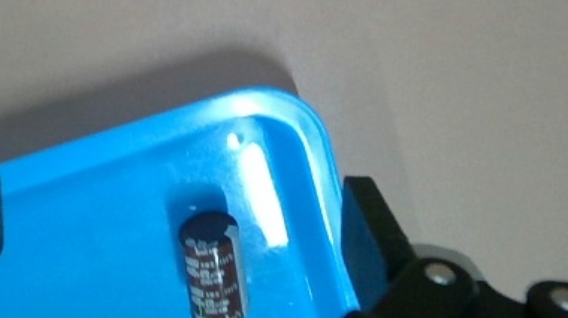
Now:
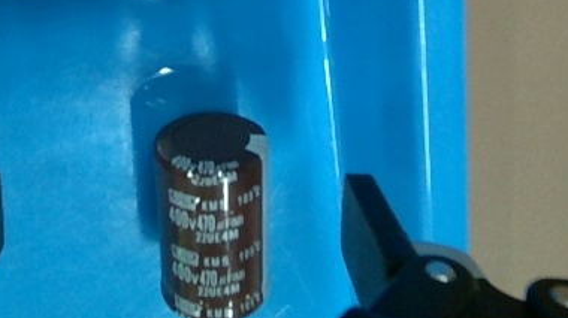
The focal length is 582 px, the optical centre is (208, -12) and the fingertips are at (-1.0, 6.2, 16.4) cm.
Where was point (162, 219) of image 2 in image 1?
[185, 272]
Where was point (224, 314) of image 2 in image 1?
out of view
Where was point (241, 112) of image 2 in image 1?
[229, 212]
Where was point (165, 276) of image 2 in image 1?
[190, 305]
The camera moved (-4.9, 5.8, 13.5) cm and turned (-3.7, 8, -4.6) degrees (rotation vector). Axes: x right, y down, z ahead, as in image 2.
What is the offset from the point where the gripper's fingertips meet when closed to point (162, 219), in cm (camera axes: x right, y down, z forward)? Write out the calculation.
Match in image 1: (185, 272)
Lens distortion: small
Without the rotation = (185, 272) rotated by (3.7, -8, 4.6) degrees = (83, 225)
Shift in x = 83 - 162 = -79 px
Pixels from centre = 83 - 208 = -125 px
Depth = (focal length * move right - pixels from centre * move ahead) / shift = (582 * (-4.9) - (-125) * 13.5) / (-79) = (-2851.8 - (-1687.5)) / (-79) = -1164.3 / (-79) = 14.7 cm
Right of the camera = (x - centre x) * depth / focal length = (162 - 208) * 14.7 / 582 = -1.2 cm
Down from the camera = (y - centre y) * depth / focal length = (219 - (-12)) * 14.7 / 582 = 5.8 cm
From the fingertips = (right, down, depth) - fingertips = (-1.2, 5.8, 14.7) - (-1.0, 6.2, 16.4) = (-0.2, -0.4, -1.7) cm
Between the fingers? yes
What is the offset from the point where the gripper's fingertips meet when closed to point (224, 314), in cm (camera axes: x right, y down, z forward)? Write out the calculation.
Match in image 1: out of view, so can't triangulate
Estimated depth ≈ 14.6 cm
Right of the camera = (x - centre x) * depth / focal length = (224 - 208) * 14.6 / 582 = 0.4 cm
Down from the camera = (y - centre y) * depth / focal length = (314 - (-12)) * 14.6 / 582 = 8.2 cm
From the fingertips = (right, down, depth) - fingertips = (0.4, 8.2, 14.6) - (-1.0, 6.2, 16.4) = (1.4, 2.0, -1.8) cm
Between the fingers? no
